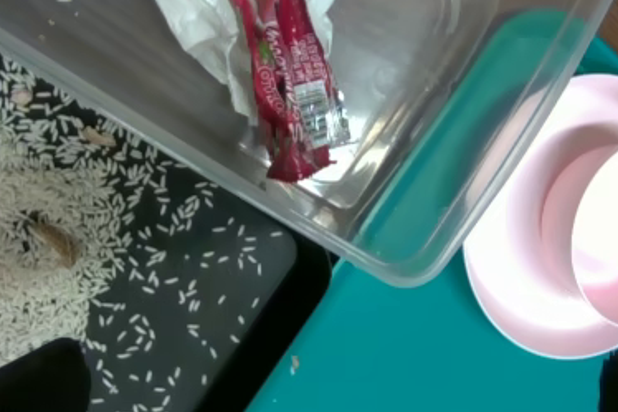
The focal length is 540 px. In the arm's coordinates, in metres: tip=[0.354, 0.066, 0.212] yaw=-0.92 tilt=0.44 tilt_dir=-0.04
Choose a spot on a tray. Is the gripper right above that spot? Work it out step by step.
Tray: at (413, 394)
Spot straight below the gripper: (234, 195)
Offset right in the image ≈ 0.112 m
Offset up in the image ≈ -0.135 m
Image right, in the arm's axes = (cos(yaw), sin(yaw)) = (cos(-0.92), sin(-0.92)) = (0.606, -0.796)
Image up, in the arm's axes = (-sin(yaw), cos(yaw)) = (0.796, 0.606)
Move = offset right * image right + offset up * image up = 0.112 * (0.606, -0.796) + (-0.135) * (0.796, 0.606) = (-0.040, -0.171) m
New position = tip + move = (0.354, 0.066) + (-0.040, -0.171) = (0.314, -0.105) m
Distance to move = sqrt((-0.040)^2 + (-0.171)^2) = 0.176 m
Lined up (within 0.02 m)? 0.176 >= 0.02, so no
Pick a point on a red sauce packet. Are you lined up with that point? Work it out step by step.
Red sauce packet: at (281, 42)
Spot straight below the gripper: (234, 195)
Offset right in the image ≈ 0.019 m
Offset up in the image ≈ 0.078 m
Image right, in the arm's axes = (cos(yaw), sin(yaw)) = (cos(-0.92), sin(-0.92)) = (0.606, -0.796)
Image up, in the arm's axes = (-sin(yaw), cos(yaw)) = (0.796, 0.606)
Move = offset right * image right + offset up * image up = 0.019 * (0.606, -0.796) + 0.078 * (0.796, 0.606) = (0.074, 0.032) m
New position = tip + move = (0.354, 0.066) + (0.074, 0.032) = (0.428, 0.098) m
Distance to move = sqrt(0.074^2 + 0.032^2) = 0.081 m
Lined up (within 0.02 m)? 0.081 >= 0.02, so no
